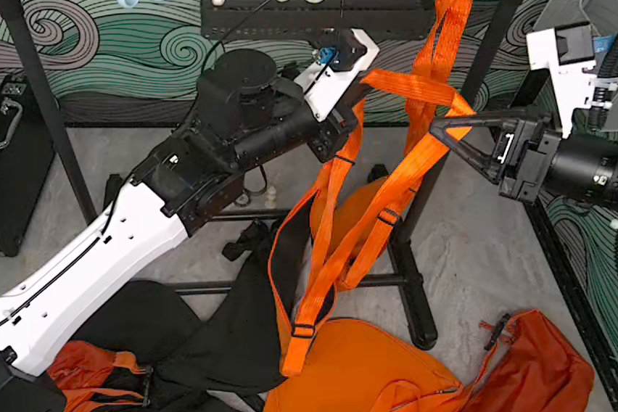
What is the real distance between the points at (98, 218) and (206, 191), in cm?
10.0
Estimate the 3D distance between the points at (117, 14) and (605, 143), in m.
0.895
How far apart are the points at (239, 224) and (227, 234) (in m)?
0.031
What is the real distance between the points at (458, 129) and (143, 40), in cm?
77.9
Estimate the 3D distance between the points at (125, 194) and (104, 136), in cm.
79.2
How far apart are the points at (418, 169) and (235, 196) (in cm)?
19.1
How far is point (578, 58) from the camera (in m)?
0.423
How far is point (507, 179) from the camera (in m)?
0.442
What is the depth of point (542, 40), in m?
0.432
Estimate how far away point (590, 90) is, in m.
0.437
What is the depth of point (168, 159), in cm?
49.5
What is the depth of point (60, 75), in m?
1.182
